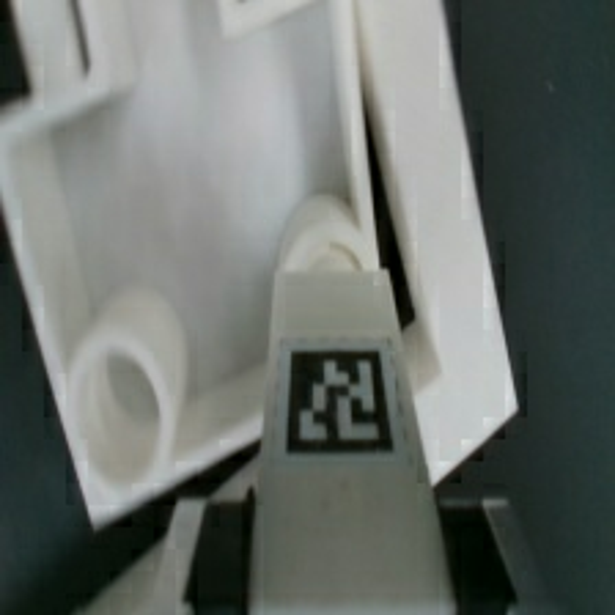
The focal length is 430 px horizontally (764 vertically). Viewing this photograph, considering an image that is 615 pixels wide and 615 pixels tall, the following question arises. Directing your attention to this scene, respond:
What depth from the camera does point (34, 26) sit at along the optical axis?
123 mm

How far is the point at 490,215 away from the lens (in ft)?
0.527

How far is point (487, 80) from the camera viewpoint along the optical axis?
5.99 inches

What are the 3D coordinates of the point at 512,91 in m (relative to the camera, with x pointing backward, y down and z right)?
(-0.153, -0.042, 0.070)

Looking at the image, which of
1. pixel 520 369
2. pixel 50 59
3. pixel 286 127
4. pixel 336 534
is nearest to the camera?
pixel 336 534

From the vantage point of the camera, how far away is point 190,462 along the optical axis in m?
0.145

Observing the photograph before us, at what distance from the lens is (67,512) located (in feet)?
0.565

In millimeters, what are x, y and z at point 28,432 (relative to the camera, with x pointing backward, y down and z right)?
(-165, 28, -107)

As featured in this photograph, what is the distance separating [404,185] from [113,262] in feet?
0.332

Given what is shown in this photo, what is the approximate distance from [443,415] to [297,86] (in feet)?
0.256

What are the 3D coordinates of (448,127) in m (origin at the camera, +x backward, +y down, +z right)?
(-0.125, -0.028, 0.039)

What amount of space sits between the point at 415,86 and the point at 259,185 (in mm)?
57

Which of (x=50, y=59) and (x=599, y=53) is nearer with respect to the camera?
(x=50, y=59)

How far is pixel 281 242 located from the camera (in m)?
0.156

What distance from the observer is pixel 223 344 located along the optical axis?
16.1 cm

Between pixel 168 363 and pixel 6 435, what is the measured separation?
0.074 metres

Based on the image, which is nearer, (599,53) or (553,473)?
(599,53)

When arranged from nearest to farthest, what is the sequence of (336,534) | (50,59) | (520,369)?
(336,534), (50,59), (520,369)

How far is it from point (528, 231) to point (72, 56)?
0.156 m

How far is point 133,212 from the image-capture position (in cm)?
15.1

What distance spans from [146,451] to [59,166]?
61 mm

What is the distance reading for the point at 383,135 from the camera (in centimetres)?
12.7

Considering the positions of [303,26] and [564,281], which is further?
[564,281]
